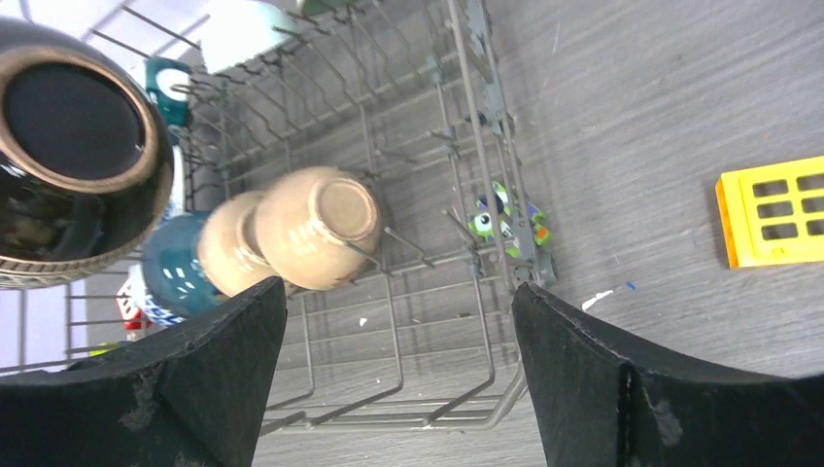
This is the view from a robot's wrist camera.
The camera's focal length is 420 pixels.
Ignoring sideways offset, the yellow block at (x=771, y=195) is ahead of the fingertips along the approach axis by 0.112 m.
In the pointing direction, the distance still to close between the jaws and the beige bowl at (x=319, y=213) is 0.150 m.
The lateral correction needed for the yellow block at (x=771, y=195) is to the right.
